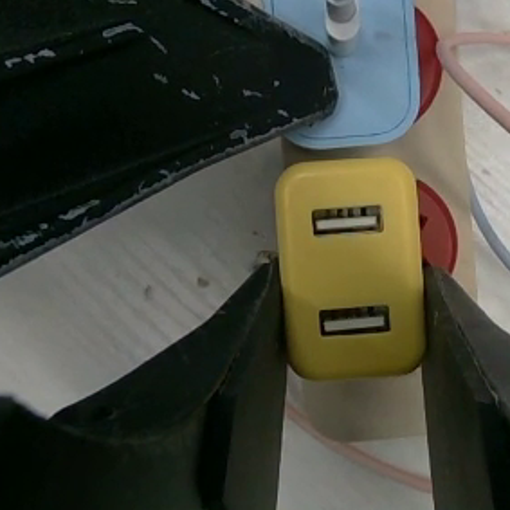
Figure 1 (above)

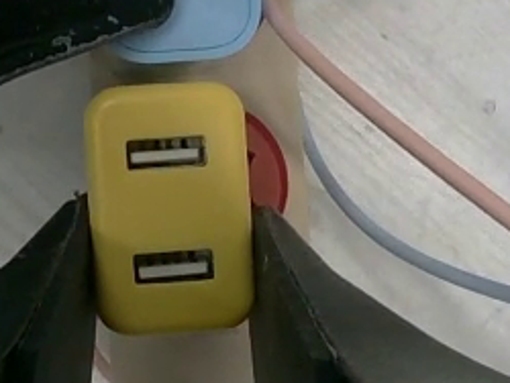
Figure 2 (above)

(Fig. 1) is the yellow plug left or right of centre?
right
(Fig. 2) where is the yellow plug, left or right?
left
